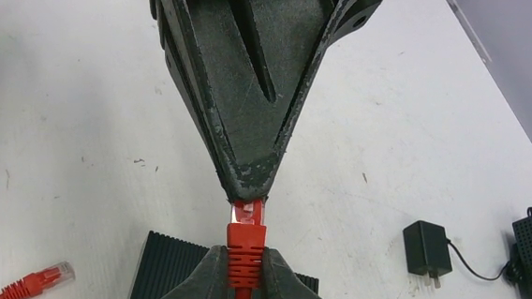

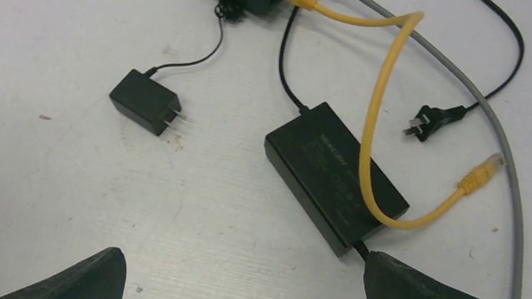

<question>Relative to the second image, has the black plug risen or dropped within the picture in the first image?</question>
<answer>dropped</answer>
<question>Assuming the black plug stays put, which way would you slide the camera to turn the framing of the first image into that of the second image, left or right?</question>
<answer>right</answer>
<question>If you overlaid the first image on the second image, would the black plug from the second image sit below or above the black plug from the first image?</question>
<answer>above</answer>
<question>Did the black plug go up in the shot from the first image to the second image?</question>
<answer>yes</answer>
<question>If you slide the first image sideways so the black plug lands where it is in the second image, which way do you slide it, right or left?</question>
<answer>left</answer>
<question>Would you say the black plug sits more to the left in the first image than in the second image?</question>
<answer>no</answer>
